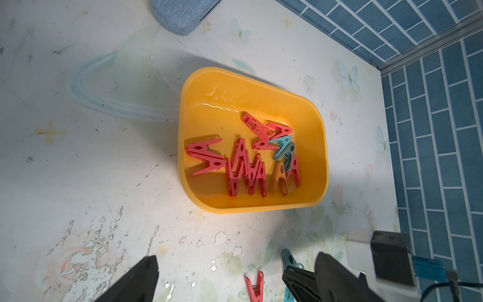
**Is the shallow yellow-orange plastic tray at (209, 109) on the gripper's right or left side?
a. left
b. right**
a

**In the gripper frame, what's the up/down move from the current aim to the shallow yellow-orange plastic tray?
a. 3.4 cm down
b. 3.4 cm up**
b

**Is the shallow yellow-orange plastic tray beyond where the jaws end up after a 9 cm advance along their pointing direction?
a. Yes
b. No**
a

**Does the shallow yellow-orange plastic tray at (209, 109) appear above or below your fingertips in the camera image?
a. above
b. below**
a

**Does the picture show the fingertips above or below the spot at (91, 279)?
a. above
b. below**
a

